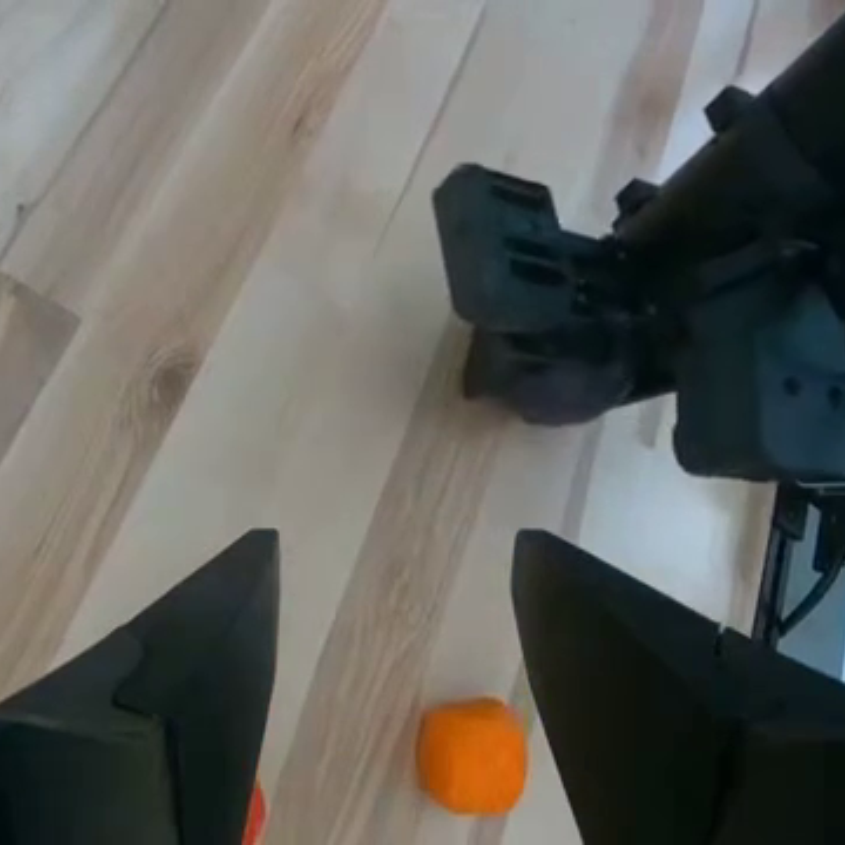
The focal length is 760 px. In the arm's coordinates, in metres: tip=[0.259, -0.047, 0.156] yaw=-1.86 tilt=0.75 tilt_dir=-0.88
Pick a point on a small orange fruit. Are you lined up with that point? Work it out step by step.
Small orange fruit: at (472, 740)
Spot straight below the gripper: (143, 599)
Gap right in the picture ≈ 0.117 m
Gap up in the picture ≈ -0.050 m
Picture right, in the arm's axes = (cos(yaw), sin(yaw)) = (cos(-1.86), sin(-1.86)) = (-0.285, -0.958)
Picture up, in the arm's axes = (-sin(yaw), cos(yaw)) = (0.958, -0.285)
Move = gap right * picture right + gap up * picture up = 0.117 * (-0.285, -0.958) + (-0.050) * (0.958, -0.285) = (-0.081, -0.098) m
New position = tip + move = (0.259, -0.047) + (-0.081, -0.098) = (0.178, -0.145) m
Distance to move = sqrt((-0.081)^2 + (-0.098)^2) = 0.127 m
Lined up (within 0.02 m)? 0.127 >= 0.02, so no
